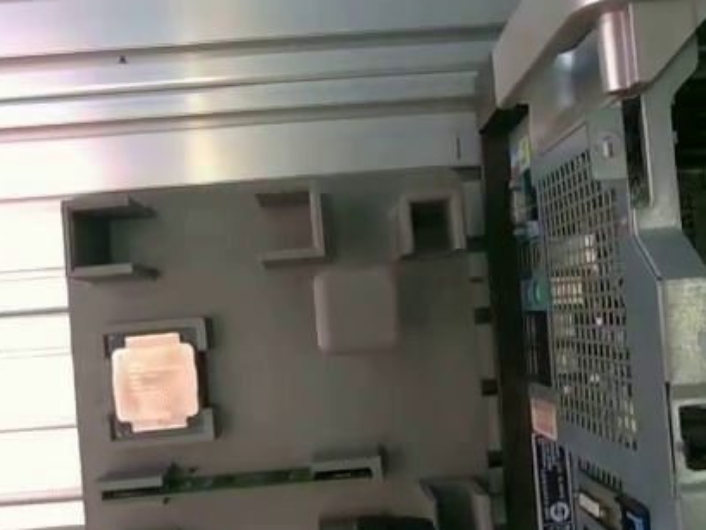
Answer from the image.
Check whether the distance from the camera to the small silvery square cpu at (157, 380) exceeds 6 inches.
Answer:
yep
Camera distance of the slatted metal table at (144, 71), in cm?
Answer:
about 38.2 centimeters
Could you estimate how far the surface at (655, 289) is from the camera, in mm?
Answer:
about 211 millimeters
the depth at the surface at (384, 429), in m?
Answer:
about 0.365 meters
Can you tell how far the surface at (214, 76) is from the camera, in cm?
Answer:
about 38.3 centimeters
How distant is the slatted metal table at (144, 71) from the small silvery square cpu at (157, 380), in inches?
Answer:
about 6.7 inches
